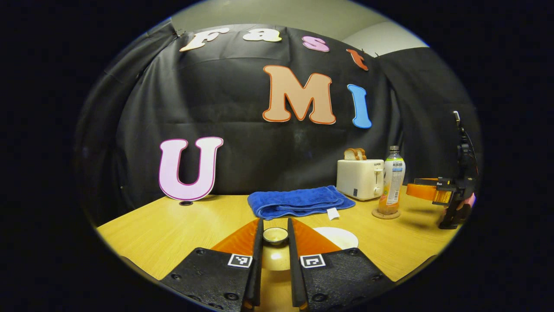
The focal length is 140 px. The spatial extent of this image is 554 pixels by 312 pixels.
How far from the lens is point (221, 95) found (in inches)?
19.69

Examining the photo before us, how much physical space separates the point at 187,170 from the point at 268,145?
1.208 feet

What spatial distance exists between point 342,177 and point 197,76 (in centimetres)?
84.2

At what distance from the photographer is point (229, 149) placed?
1.778 ft

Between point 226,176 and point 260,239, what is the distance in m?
0.497

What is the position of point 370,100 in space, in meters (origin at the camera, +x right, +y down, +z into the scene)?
(0.573, -0.400, 0.630)

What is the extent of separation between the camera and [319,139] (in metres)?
0.592

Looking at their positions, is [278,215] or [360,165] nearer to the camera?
[278,215]

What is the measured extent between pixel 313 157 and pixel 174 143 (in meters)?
0.603

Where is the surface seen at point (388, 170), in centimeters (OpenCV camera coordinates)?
(27.1, 3.3, 25.3)

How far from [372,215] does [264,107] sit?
0.578 m

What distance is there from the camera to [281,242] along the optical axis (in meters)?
0.102

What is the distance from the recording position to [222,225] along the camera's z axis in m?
0.286

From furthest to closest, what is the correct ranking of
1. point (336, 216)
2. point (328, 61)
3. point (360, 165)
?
point (328, 61), point (360, 165), point (336, 216)

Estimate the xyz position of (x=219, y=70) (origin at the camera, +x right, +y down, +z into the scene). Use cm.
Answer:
(-26.4, -46.5, 48.5)

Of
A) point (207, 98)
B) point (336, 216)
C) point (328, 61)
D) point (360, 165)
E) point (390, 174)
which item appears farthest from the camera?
point (328, 61)

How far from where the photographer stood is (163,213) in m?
0.273

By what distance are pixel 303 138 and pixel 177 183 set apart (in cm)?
56.1

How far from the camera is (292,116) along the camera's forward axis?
22.04 inches

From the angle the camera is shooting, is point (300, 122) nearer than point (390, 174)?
No

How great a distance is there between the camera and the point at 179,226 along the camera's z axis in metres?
0.234

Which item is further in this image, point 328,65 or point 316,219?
point 328,65

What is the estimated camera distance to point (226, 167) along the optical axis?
54.9 centimetres
